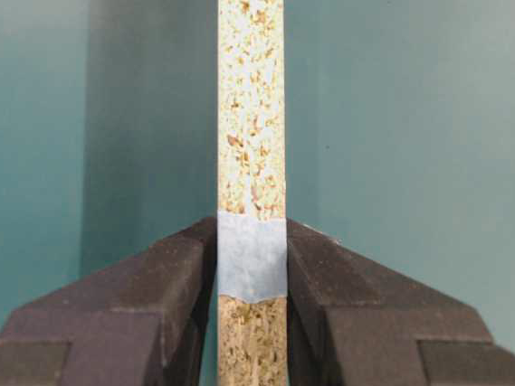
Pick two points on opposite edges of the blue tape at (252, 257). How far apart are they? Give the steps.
Physical size ≈ 2.3 cm
Edge pixels: (251, 216), (251, 302)
Apparent size = 302 - 216 = 86 px
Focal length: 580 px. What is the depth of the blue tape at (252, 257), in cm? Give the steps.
Distance from the camera = focal length · physical size / apparent size = 580 · 2.3 / 86 = 15.5 cm
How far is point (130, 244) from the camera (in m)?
0.184
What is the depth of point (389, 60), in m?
0.192
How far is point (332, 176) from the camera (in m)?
0.188
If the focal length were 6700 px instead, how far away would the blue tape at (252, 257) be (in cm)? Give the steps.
Distance from the camera = focal length · physical size / apparent size = 6700 · 2.3 / 86 = 179.2 cm
